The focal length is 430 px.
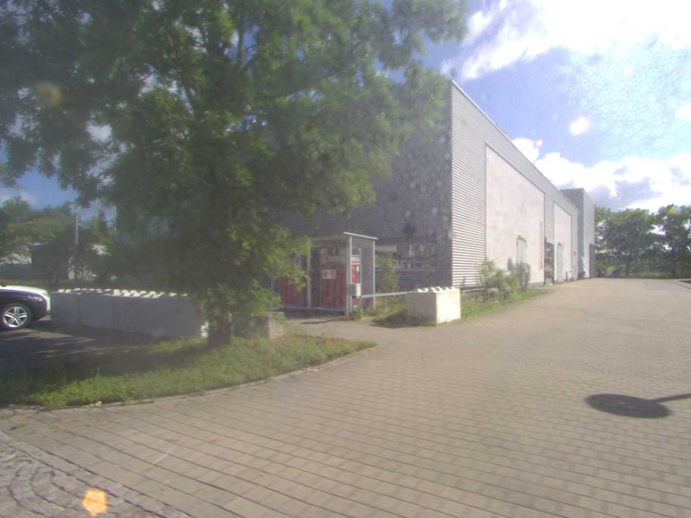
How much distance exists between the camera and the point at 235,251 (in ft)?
20.8

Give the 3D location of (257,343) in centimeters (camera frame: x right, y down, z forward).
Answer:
(-145, 135, 731)

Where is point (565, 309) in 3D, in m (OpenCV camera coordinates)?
(7.46, 1.63, 14.16)

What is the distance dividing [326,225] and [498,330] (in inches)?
502

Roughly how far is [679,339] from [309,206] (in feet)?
25.8

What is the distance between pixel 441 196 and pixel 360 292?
26.0 ft

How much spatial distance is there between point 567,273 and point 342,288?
132 feet

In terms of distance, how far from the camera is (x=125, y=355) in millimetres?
7294

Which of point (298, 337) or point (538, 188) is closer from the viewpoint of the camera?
point (298, 337)

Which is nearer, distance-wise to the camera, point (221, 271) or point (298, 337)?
point (221, 271)

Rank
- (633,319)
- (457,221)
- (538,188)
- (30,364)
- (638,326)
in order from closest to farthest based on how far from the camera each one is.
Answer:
(30,364) → (638,326) → (633,319) → (457,221) → (538,188)

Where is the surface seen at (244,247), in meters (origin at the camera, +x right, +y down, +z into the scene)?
(-1.49, -0.16, 6.55)

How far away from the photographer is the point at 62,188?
7.60 meters

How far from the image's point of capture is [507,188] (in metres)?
24.7

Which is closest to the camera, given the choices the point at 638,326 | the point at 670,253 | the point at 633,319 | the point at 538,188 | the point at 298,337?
the point at 298,337

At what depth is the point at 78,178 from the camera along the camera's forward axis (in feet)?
26.2

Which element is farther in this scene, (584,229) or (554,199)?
(584,229)

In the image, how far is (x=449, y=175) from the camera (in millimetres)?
17508

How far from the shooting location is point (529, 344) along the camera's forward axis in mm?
7989

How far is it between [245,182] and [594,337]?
7562 millimetres

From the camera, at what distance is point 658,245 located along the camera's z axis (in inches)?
2831

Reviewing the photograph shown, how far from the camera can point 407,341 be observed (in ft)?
27.1

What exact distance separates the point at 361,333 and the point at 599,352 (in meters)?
4.59
